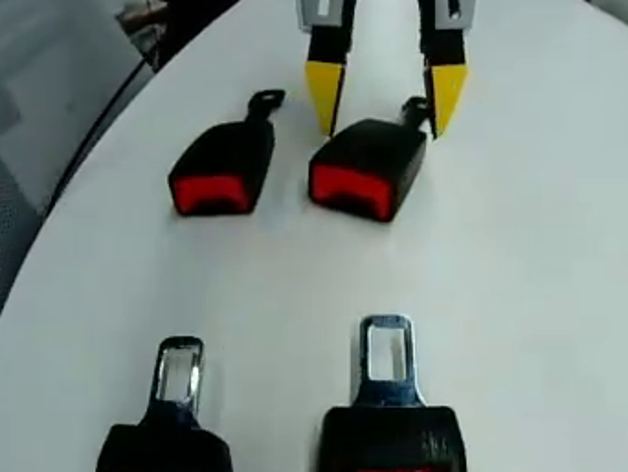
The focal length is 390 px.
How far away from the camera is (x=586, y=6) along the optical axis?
3.136ft

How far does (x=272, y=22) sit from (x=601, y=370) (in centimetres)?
60.0

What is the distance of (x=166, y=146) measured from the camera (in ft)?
0.980

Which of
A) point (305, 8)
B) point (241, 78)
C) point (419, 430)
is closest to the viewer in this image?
point (419, 430)

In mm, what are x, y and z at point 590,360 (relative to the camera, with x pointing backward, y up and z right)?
(-146, -56, 132)

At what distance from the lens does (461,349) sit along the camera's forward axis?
0.159m

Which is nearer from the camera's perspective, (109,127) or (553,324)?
(553,324)

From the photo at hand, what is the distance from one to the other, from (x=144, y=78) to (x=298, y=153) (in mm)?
288

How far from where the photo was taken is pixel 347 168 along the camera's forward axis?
0.203m

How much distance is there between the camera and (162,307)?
0.189 metres

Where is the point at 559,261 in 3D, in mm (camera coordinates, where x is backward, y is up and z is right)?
(-190, -10, 137)

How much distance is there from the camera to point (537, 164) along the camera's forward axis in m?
0.254

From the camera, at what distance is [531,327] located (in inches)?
6.39

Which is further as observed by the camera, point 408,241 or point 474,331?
point 408,241

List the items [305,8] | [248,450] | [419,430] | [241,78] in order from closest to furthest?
1. [419,430]
2. [248,450]
3. [305,8]
4. [241,78]

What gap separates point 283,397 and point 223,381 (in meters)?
0.029

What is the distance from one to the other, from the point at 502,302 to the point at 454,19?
0.167 m

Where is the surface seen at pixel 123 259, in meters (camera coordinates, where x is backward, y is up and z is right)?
(-0.216, -0.009, -0.115)

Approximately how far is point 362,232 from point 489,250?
0.071m

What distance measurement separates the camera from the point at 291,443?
0.138 m

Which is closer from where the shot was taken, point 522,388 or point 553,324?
point 522,388

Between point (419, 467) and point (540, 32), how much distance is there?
28.15 inches

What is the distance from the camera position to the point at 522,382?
0.144 metres
